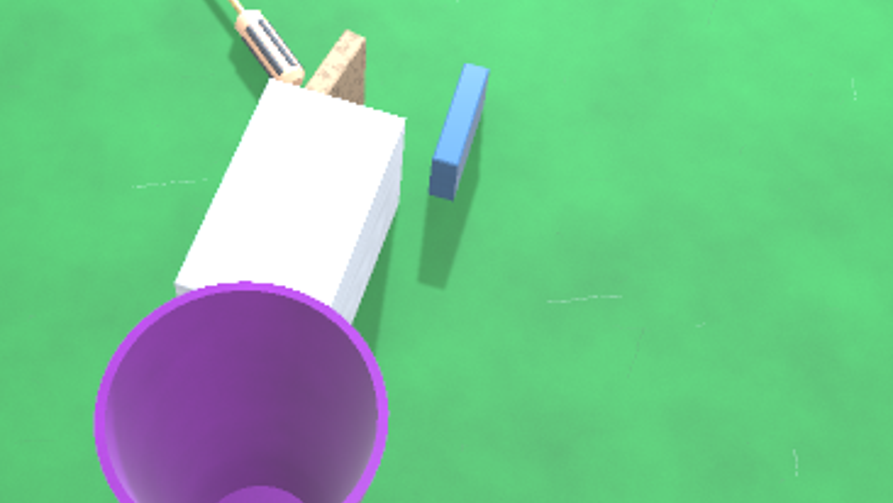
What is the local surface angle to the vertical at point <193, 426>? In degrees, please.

7°.

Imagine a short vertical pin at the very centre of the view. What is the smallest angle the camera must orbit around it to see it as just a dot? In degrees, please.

29°.

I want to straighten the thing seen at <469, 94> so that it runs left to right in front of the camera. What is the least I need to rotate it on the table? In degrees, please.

74°.

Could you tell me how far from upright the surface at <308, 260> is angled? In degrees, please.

90°.

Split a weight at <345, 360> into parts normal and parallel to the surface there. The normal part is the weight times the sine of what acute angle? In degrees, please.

8°.

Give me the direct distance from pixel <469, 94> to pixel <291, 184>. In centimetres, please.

10.7 cm.

